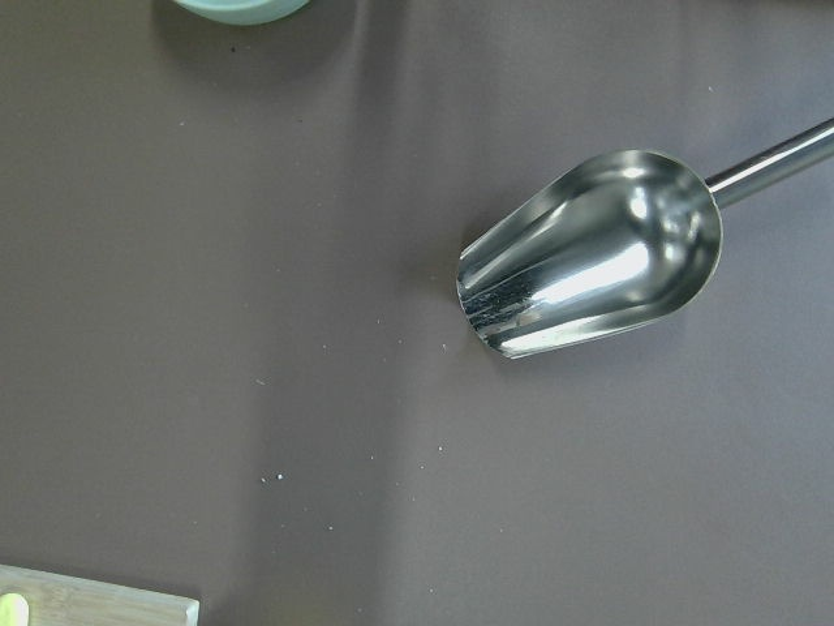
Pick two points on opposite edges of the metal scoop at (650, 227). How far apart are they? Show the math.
Actual size ≈ 9.1 cm
Opposite edges: (629, 150), (674, 311)
Apparent size = √((674 - 629)² + (311 - 150)²) = 167 px
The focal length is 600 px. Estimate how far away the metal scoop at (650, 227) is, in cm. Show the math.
Distance from the camera = focal length × actual size / apparent size = 600 × 9.1 / 167 = 32.7 cm
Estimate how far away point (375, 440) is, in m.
0.373
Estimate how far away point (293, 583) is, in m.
0.374
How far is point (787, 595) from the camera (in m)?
0.351
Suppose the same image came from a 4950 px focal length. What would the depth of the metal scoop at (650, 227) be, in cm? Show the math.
Distance from the camera = focal length × actual size / apparent size = 4950 × 9.1 / 167 = 269.7 cm
